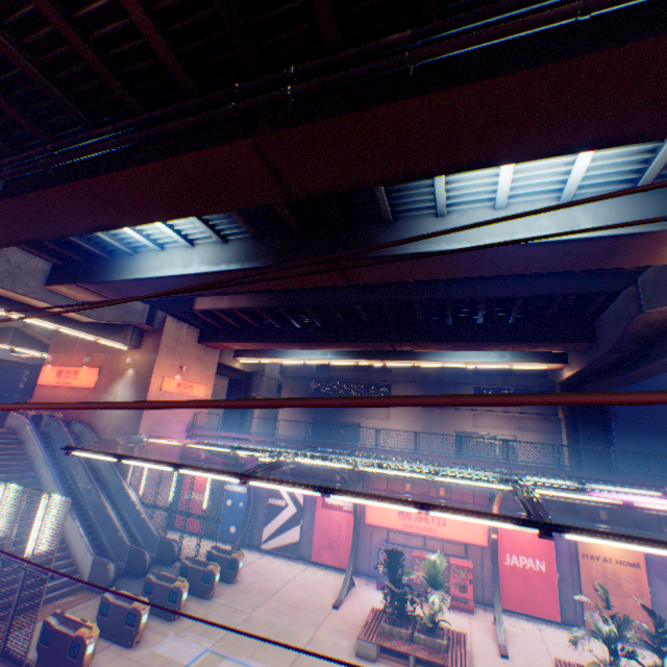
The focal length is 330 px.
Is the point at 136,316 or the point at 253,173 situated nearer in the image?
the point at 253,173

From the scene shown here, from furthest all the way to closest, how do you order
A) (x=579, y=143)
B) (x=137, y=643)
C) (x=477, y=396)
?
(x=137, y=643)
(x=579, y=143)
(x=477, y=396)

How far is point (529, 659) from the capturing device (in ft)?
43.4

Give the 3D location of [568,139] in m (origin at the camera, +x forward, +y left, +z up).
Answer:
(6.56, -4.62, 3.82)

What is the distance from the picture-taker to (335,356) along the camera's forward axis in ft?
95.3

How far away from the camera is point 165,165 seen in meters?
8.27

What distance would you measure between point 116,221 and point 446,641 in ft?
62.5

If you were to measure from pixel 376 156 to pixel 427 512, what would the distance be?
7.93 metres

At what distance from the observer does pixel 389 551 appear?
14.2m

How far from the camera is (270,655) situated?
1203cm

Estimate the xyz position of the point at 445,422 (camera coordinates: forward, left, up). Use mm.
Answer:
(39281, -13196, -10495)

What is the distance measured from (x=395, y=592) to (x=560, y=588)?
9.29 m

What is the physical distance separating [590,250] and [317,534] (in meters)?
20.3

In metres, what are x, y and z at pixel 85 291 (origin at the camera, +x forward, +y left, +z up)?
(17.86, 13.26, 2.26)

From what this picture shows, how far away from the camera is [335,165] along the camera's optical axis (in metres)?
7.76

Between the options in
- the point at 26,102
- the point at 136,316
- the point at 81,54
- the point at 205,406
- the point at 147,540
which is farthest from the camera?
the point at 136,316

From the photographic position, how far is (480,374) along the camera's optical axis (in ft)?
130

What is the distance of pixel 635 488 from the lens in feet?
37.2

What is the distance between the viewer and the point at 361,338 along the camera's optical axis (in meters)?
22.9

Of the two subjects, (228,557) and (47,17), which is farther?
(228,557)

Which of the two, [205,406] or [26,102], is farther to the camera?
[26,102]

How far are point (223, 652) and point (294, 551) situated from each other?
9333 mm

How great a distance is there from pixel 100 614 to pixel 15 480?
9.41 meters
